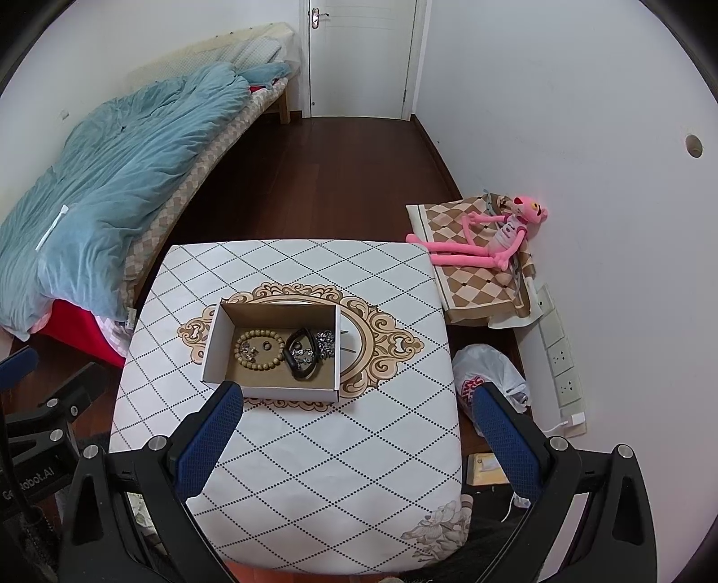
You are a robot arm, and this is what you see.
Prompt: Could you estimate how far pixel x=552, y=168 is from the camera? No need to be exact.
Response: 58 cm

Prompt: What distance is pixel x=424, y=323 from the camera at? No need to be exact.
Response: 45 cm

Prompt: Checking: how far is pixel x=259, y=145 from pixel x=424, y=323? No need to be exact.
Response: 190 cm

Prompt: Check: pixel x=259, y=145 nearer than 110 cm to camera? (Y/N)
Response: N

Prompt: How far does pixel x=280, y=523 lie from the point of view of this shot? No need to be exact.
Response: 27 cm

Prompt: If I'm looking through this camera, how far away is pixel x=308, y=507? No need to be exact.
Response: 29 cm

